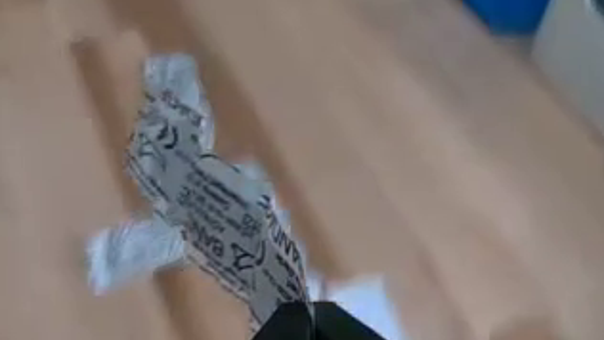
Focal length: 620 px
Distance of the surface at (434, 8) from the lens? Measure in centimeters. Reply in plain English.

44.6 centimeters, roughly.

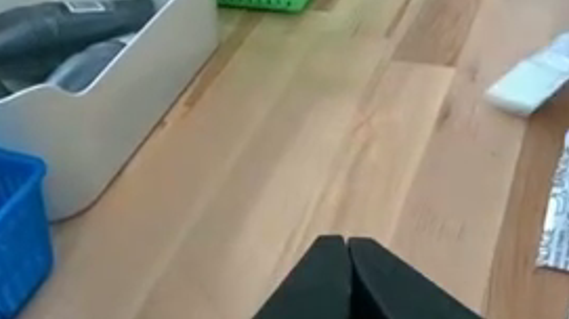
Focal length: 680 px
Distance of the surface at (441, 124) from the lens? Measure in centimeters. Reply in plain English.

35.0 centimeters, roughly.

